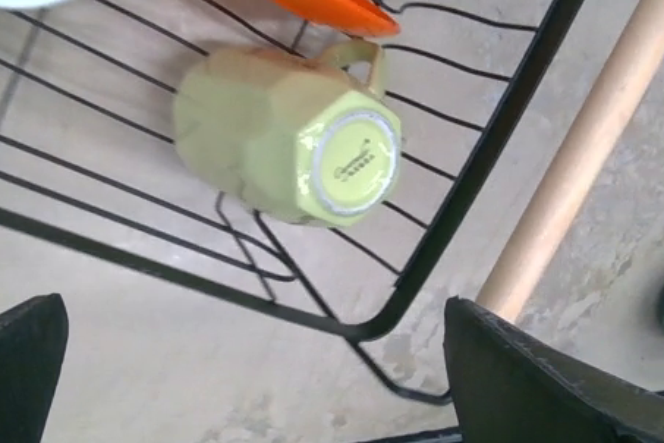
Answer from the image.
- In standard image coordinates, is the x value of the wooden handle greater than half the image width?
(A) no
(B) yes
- B
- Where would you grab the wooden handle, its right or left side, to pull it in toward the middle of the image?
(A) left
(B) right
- A
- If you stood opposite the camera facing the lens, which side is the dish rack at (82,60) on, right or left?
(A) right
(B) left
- A
